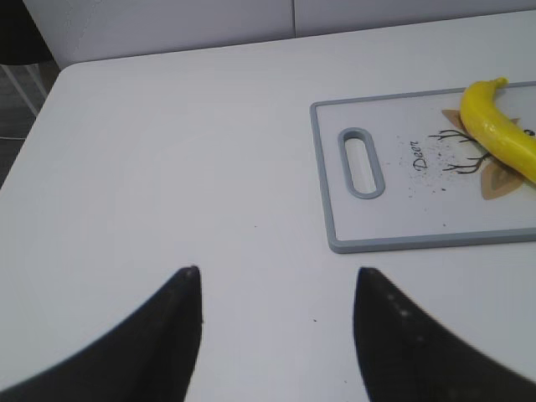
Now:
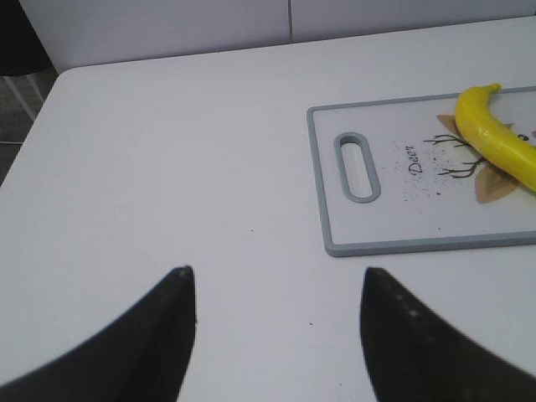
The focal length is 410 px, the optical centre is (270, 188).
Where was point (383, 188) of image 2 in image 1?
[388, 183]
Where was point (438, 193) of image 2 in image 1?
[443, 189]
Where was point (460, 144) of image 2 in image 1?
[465, 139]
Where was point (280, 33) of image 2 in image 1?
[284, 27]
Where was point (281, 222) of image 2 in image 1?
[285, 218]
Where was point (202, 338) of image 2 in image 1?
[205, 335]
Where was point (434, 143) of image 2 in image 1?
[439, 138]
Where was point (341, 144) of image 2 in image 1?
[345, 139]
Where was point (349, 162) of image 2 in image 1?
[353, 157]
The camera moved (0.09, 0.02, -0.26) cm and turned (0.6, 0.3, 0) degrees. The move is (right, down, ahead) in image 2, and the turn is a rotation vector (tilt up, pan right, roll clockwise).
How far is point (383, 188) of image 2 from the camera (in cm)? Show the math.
Same point in image 1: (388, 183)
Lens distortion: small
With the camera's turn undone = (388, 183) rotated by (-0.6, -0.3, 0) degrees = (386, 187)
Parallax in x = 386 - 383 = 3 px, too small to triangulate
Depth by eye ~ 44.6 cm
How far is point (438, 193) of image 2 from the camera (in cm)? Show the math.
Same point in image 1: (443, 189)
Lens distortion: small
With the camera's turn undone = (443, 189) rotated by (-0.6, -0.3, 0) degrees = (440, 193)
Parallax in x = 440 - 438 = 2 px, too small to triangulate
Depth by eye ~ 43.3 cm
